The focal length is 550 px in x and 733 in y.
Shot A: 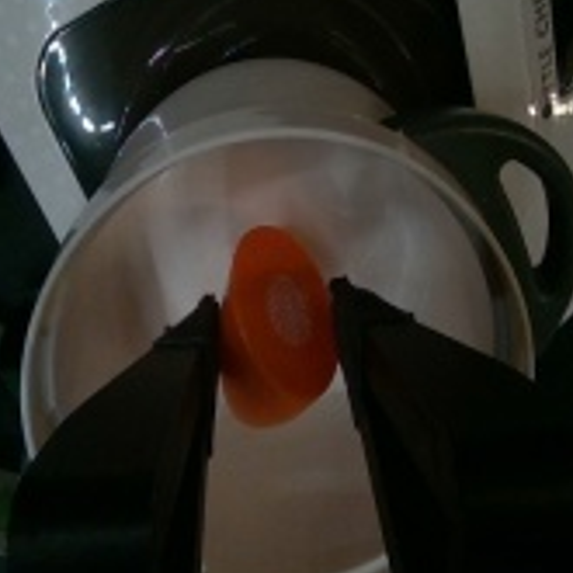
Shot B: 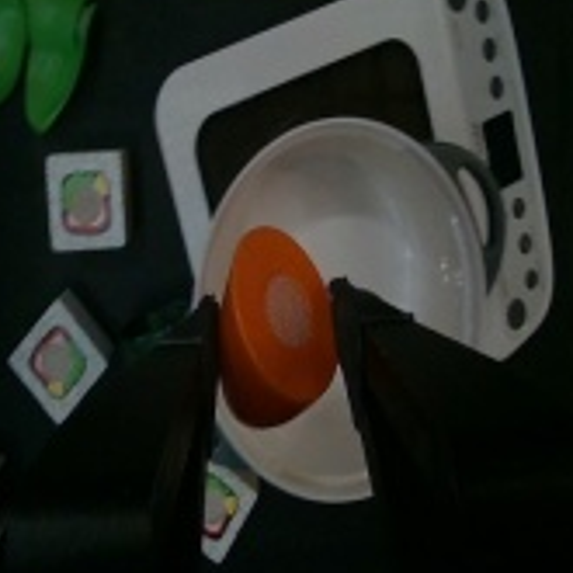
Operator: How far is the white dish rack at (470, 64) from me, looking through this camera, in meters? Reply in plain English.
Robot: Somewhere near 0.272 m.
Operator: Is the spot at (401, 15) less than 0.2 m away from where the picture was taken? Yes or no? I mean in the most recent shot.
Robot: no
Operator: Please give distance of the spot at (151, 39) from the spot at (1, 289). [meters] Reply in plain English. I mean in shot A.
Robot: 0.109 m
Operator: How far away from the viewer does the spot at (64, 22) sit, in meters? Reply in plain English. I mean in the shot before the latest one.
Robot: Estimated at 0.163 m.
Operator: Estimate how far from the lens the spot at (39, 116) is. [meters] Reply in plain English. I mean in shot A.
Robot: I'd estimate 0.175 m.
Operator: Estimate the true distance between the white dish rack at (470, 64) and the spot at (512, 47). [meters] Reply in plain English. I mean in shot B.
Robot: About 0.024 m apart.
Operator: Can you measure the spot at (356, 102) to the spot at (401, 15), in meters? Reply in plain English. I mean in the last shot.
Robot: It comes to 0.038 m.
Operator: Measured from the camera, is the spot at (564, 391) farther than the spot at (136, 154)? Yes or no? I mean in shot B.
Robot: yes
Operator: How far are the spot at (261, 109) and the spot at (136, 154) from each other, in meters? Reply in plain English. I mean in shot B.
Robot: Somewhere around 0.067 m.
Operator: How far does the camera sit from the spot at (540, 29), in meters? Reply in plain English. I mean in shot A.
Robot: Close to 0.178 m.
